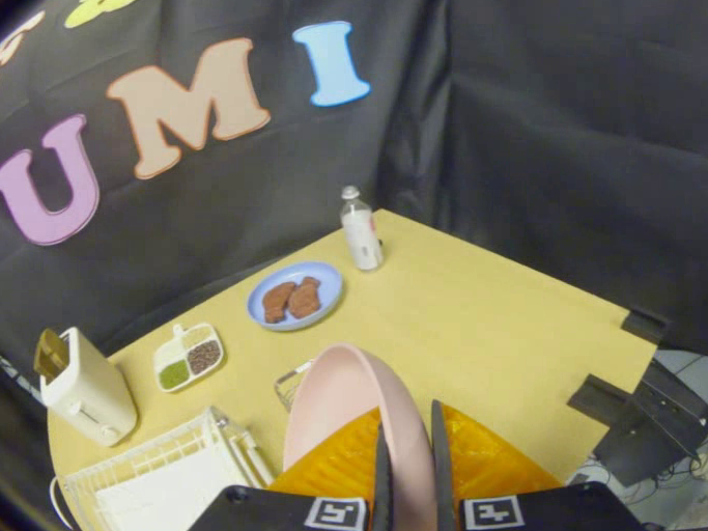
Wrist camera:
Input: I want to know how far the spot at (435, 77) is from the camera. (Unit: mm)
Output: Approximately 919mm.
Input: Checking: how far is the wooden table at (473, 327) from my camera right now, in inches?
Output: 20.6in or so.
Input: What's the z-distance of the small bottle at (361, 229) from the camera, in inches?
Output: It's about 27.2in away.
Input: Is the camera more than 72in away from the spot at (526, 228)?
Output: No.
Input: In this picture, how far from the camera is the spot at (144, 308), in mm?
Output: Around 855mm.
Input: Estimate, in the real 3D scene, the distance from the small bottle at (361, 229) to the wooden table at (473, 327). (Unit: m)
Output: Just about 0.318m.
